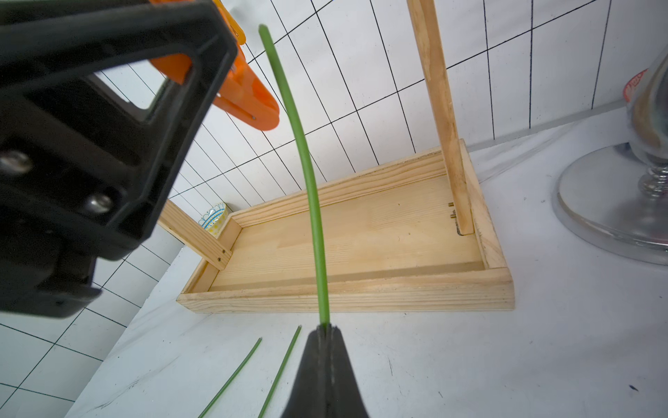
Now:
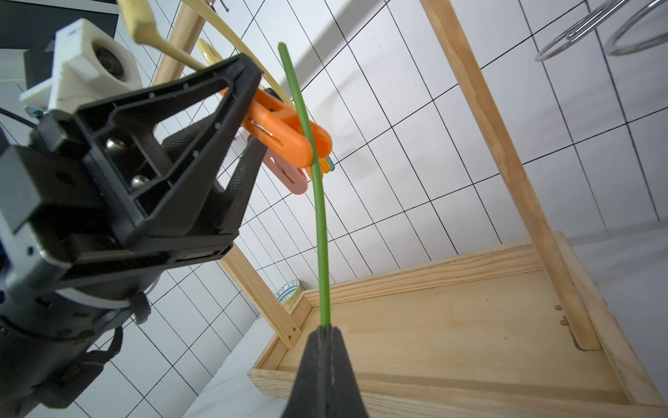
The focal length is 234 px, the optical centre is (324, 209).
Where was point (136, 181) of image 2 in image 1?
moved
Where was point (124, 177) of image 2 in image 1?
moved
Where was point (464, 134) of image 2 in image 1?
[394, 30]
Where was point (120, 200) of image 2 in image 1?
moved
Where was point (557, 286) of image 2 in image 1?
[453, 186]
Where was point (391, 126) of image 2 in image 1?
[316, 11]
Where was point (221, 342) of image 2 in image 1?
[145, 275]
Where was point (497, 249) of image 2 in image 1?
[411, 158]
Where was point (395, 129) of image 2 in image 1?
[320, 15]
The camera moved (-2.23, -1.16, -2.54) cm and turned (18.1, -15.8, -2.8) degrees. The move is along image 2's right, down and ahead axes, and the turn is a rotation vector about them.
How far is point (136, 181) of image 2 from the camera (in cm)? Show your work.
Same point in image 1: it moved, so can't triangulate
Depth by eye ≈ 8.8 cm
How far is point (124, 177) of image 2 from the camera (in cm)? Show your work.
Same point in image 1: it moved, so can't triangulate
Depth by eye ≈ 8.8 cm
